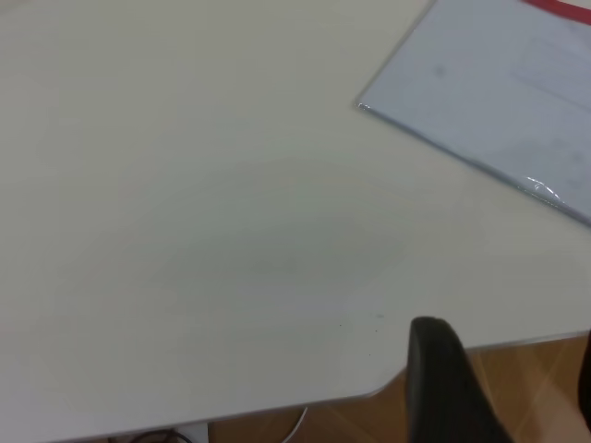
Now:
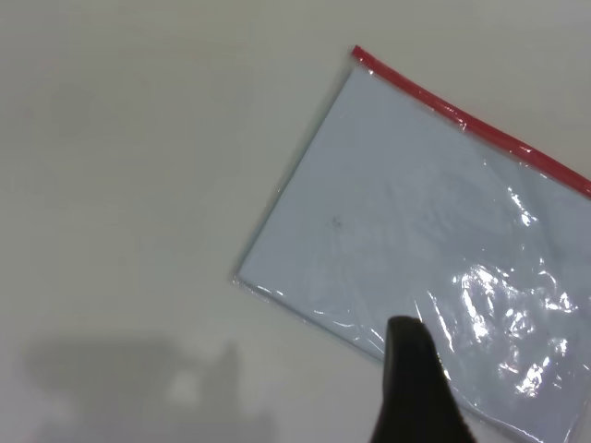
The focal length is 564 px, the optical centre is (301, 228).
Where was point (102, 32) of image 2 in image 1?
out of view
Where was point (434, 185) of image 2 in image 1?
[524, 45]
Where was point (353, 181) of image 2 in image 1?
[451, 42]
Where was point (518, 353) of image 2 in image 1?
out of view
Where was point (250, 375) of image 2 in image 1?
[362, 166]
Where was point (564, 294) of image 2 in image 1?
out of view
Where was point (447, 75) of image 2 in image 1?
out of view
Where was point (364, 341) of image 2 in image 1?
[458, 151]
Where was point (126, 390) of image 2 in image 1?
[270, 166]
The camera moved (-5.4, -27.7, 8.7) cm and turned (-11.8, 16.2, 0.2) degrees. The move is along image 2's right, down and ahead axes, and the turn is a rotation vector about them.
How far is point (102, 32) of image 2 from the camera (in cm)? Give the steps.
Same point in image 1: out of view, so can't triangulate
Depth by eye ~ 44.9 cm
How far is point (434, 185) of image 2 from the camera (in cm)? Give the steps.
Same point in image 1: (524, 45)
Lens distortion: small
Corrected for the turn = (524, 45) rotated by (11.8, -16.2, -0.2) degrees = (364, -77)
Shift in y = -77 - 185 = -262 px
Pixels from centre = -77 - 228 = -305 px
Depth = (focal length * move down - pixels from centre * move ahead) / shift = (564 * (-27.7) - (-305) * 8.7) / (-262) = (-15622.8 - (-2653.5)) / (-262) = -12969.3 / (-262) = 49.5 cm
